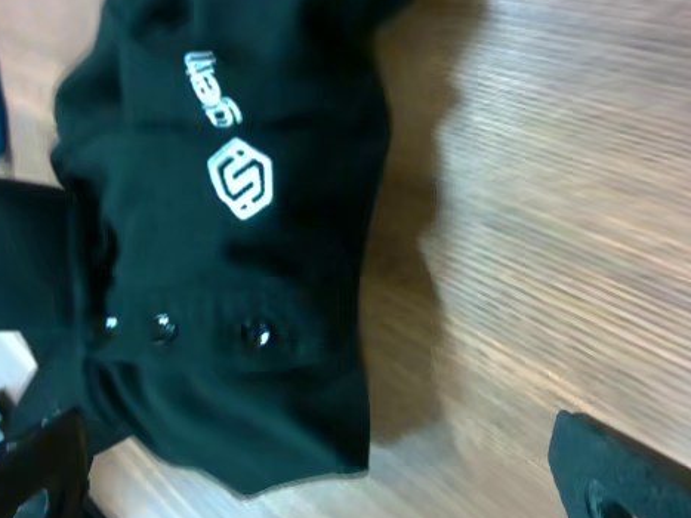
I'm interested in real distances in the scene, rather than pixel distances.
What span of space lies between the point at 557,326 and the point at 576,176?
48 mm

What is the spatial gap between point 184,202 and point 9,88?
30.2cm

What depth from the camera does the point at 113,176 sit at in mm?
181

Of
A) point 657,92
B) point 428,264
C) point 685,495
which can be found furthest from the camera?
point 428,264

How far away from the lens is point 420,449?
20.3 centimetres

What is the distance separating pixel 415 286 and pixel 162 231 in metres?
0.096

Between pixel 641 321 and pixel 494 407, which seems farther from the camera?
pixel 494 407

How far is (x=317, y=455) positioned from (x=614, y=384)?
0.101 metres

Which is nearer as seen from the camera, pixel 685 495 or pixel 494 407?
pixel 685 495

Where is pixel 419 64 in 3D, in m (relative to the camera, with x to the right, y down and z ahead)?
(0.025, -0.067, 0.165)

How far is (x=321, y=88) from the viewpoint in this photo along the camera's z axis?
143 mm

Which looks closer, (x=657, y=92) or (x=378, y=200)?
(x=657, y=92)

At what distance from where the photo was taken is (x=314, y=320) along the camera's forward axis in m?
0.163

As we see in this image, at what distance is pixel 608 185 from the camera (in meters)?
0.140

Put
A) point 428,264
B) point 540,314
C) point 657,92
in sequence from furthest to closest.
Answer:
point 428,264
point 540,314
point 657,92

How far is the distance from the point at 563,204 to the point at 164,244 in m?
0.133

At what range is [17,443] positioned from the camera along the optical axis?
0.237ft

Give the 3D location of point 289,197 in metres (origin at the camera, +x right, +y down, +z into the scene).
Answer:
(-0.018, -0.019, 0.150)

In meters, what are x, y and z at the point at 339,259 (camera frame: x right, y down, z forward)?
(-0.002, 0.000, 0.172)

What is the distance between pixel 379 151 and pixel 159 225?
84mm

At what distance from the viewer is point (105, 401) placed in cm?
19.7

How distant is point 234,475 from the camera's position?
0.184 m

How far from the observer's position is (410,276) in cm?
18.6
